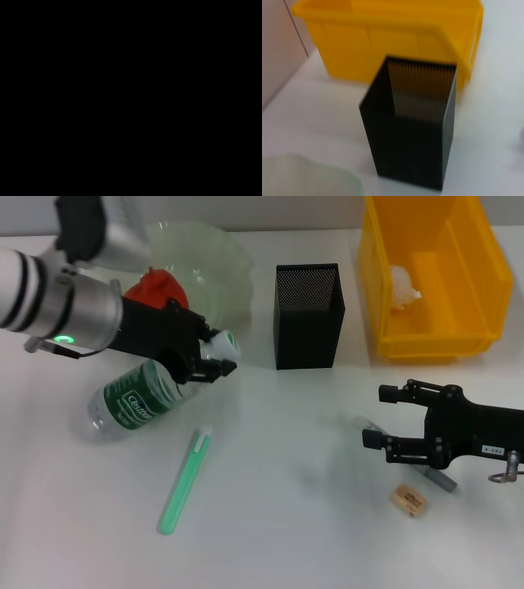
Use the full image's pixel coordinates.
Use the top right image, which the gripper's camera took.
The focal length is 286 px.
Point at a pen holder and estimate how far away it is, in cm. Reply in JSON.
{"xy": [412, 134], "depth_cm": 24.3}
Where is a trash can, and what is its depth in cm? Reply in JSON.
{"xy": [380, 32], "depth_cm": 33.5}
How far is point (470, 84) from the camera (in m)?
0.389
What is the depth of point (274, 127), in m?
0.368
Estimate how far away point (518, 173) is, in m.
0.292
